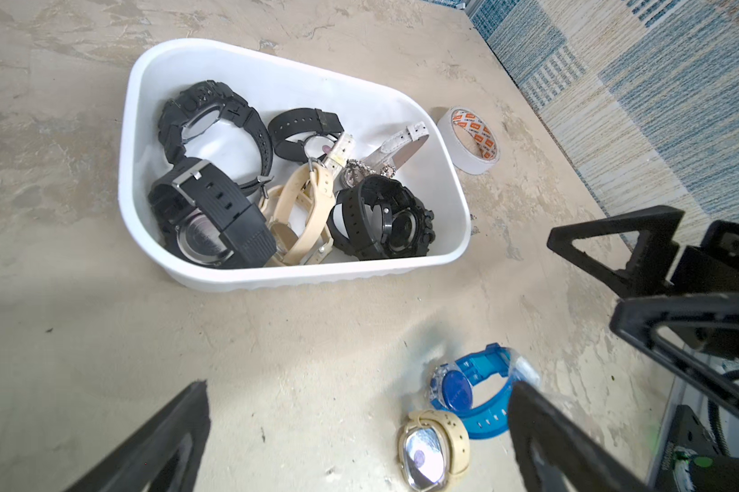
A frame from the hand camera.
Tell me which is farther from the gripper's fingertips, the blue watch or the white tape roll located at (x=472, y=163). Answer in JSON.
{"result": "white tape roll"}
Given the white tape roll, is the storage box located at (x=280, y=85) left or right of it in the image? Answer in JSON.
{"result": "left"}
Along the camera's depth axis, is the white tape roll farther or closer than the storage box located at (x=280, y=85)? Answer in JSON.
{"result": "farther"}
